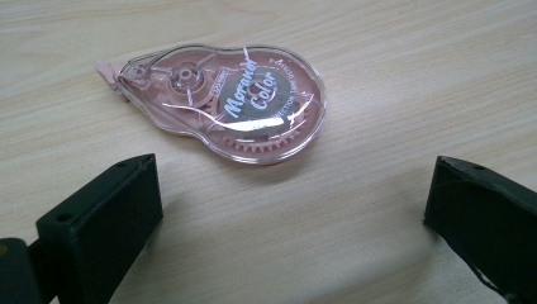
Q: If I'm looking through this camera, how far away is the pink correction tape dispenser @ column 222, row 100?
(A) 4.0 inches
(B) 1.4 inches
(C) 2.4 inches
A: A
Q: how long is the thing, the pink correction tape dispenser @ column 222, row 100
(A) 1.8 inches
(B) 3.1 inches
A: B
